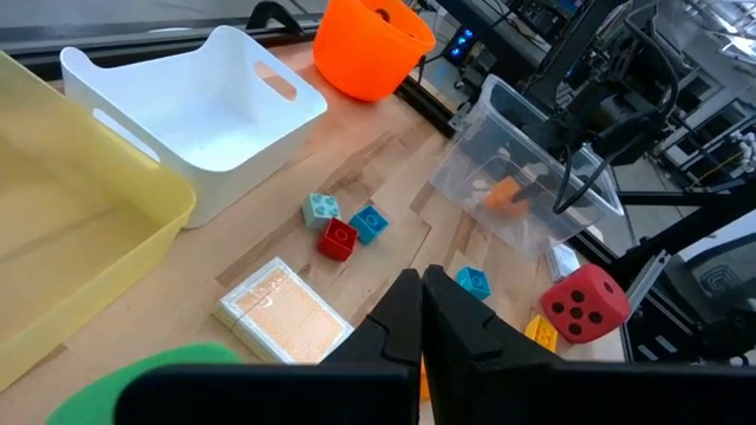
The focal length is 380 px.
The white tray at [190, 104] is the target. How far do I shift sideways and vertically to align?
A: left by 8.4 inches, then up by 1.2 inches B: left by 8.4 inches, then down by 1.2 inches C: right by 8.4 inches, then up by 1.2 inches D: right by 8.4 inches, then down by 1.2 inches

A

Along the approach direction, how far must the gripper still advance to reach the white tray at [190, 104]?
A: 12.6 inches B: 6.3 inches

A

